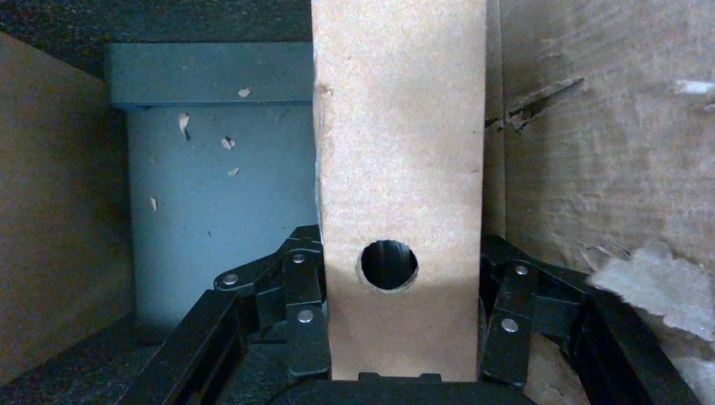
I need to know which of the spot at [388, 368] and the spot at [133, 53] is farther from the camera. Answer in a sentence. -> That would be the spot at [133, 53].
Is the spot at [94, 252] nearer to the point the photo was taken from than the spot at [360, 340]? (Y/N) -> N
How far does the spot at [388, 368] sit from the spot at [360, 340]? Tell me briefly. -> Looks like 0.014 metres.
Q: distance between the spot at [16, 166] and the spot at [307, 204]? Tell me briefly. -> About 0.177 metres.
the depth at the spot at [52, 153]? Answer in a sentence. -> It's about 0.242 metres away.
